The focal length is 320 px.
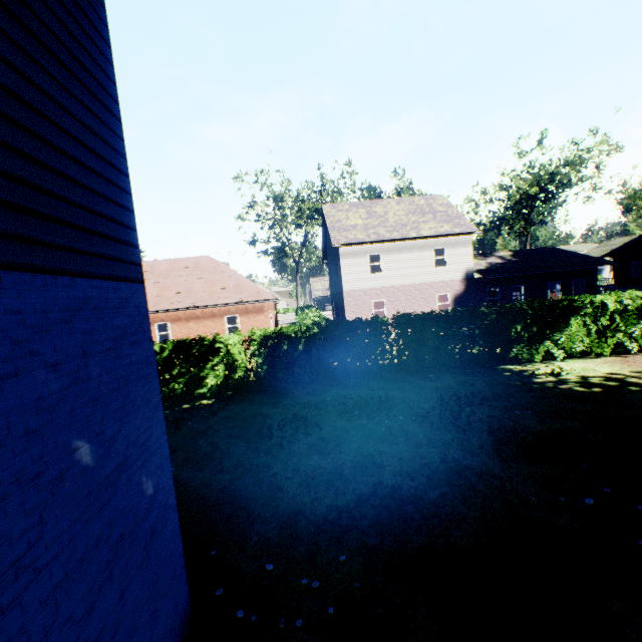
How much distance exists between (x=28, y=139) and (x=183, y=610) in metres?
4.21

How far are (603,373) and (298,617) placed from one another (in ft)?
36.6

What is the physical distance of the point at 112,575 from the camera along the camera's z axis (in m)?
2.23

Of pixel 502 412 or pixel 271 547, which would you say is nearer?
pixel 271 547

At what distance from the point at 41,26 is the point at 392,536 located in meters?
5.89

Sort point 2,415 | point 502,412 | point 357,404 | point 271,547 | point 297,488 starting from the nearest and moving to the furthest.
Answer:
1. point 2,415
2. point 271,547
3. point 297,488
4. point 502,412
5. point 357,404

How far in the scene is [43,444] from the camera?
1.78 meters

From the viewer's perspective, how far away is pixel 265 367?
11.3 meters

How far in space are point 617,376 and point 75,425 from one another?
12718mm

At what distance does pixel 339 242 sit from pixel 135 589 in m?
22.9

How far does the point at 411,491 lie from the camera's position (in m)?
5.11

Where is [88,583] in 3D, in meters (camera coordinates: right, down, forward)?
(-1.45, 1.63, 2.00)

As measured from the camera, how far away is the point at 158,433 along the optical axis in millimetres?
3117

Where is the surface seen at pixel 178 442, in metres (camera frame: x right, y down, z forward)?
(-3.53, 3.01, 7.92)

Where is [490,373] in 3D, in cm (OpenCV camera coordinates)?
(583, 182, 1107)

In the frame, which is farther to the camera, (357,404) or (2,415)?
(357,404)

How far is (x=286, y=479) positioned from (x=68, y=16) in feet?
20.6

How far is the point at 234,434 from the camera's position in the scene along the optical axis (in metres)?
8.05

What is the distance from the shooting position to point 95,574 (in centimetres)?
207

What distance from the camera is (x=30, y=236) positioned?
72.4 inches

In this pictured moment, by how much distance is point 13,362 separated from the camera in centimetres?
165

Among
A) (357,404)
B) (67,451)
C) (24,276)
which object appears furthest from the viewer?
(357,404)

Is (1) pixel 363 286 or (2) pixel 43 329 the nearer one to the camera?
(2) pixel 43 329
